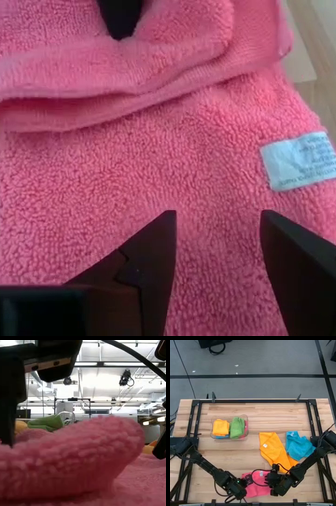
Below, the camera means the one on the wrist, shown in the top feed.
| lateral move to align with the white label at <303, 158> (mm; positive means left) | -31 |
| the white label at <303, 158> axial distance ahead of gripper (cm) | 1.5 |
